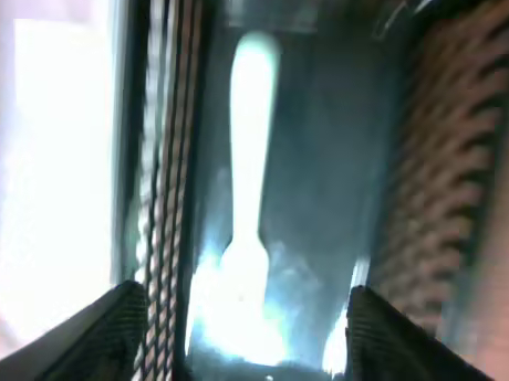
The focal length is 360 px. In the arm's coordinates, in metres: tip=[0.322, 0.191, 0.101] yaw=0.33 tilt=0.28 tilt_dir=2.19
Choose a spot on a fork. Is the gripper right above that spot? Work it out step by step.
Fork: pixel (253, 149)
Going straight down, the gripper lands at: (259, 214)
Error right in the picture ~ -0.003 m
Error up in the picture ~ 0.036 m
Picture right, in the arm's axes = (cos(yaw), sin(yaw)) = (cos(0.33), sin(0.33)) = (0.946, 0.324)
Picture up, in the arm's axes = (-sin(yaw), cos(yaw)) = (-0.324, 0.946)
Move = error right * picture right + error up * picture up = -0.003 * (0.946, 0.324) + 0.036 * (-0.324, 0.946) = (-0.015, 0.033) m
Target = tip + move = (0.322, 0.191) + (-0.015, 0.033) = (0.307, 0.224) m
Distance to move = sqrt((-0.015)**2 + 0.033**2) = 0.036 m
Lined up (within 0.02 m)? 0.036 >= 0.02, so no
